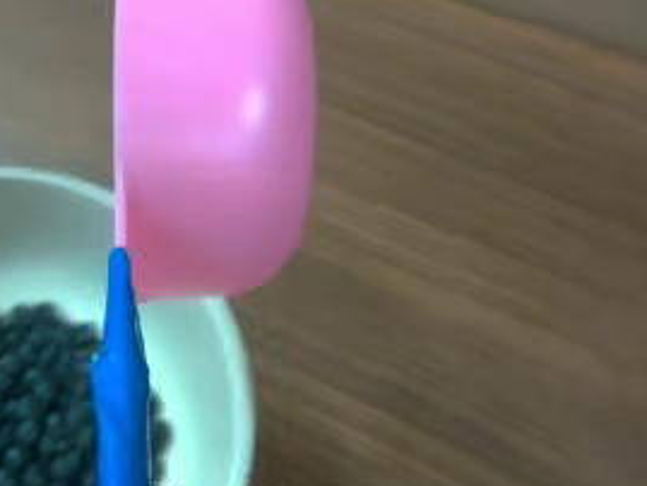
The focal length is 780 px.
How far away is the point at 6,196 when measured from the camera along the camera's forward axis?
0.814 feet

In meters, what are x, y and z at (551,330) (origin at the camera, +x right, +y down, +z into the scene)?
(0.093, 0.038, 0.359)

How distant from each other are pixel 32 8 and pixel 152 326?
23.8 cm

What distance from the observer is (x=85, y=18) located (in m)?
0.42

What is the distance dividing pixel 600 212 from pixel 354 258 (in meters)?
0.11

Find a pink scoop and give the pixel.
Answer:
(215, 104)

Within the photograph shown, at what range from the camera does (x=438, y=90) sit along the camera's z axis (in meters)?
0.42

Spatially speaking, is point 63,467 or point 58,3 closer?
point 63,467

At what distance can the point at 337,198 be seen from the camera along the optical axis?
0.38 meters

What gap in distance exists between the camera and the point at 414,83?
0.42 metres

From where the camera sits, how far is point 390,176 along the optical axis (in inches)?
15.28

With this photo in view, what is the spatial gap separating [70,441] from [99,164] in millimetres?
159

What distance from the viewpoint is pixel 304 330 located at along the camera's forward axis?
0.34 m

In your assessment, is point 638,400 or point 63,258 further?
point 638,400

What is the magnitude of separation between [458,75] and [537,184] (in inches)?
2.76

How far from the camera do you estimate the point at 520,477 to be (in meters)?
0.33

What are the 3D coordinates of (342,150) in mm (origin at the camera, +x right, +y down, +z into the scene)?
(7, -44, 392)

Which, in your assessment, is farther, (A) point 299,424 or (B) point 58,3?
(B) point 58,3
